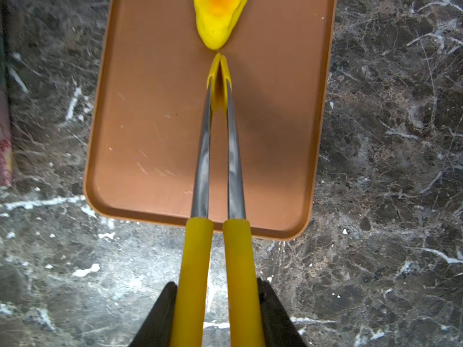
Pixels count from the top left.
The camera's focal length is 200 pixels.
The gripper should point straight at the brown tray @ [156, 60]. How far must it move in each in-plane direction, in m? 0.073 m left and 0.102 m up should do it.
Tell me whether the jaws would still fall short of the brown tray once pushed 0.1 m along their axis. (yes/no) Yes
